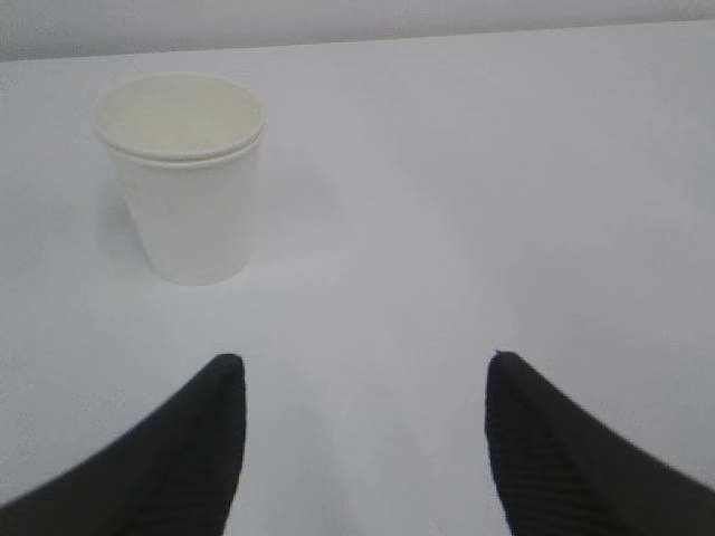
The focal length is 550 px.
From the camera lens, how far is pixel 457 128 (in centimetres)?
42.7

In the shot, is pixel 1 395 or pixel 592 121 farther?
pixel 592 121

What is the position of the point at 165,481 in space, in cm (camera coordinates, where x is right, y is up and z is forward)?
(-2.6, -3.2, 7.6)

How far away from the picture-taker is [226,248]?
27.2 centimetres

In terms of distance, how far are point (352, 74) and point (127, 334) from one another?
0.313 metres

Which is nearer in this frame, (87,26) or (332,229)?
(332,229)

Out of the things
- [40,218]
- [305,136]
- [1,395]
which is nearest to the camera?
[1,395]

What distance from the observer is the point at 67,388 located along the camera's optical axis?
0.232m

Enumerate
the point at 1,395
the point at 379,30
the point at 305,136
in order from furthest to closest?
the point at 379,30, the point at 305,136, the point at 1,395

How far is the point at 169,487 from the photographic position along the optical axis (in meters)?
0.077

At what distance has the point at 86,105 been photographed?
0.400 m

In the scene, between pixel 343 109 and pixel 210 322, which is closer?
pixel 210 322

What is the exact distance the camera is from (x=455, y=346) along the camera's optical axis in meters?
0.268

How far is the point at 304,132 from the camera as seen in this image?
1.323ft

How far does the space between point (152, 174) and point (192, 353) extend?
0.083m

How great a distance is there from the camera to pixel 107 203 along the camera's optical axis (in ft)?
1.059

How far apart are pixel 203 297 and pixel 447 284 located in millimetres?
129

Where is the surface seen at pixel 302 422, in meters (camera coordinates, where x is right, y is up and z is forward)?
(-0.023, -0.072, 0.231)

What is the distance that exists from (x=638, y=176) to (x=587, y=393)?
0.211 metres

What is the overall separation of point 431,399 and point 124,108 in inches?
7.50

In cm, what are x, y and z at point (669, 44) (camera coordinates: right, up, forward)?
(34.1, 22.5, 60.6)

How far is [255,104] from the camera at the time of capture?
0.254 metres

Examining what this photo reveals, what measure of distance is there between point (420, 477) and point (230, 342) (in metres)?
0.104
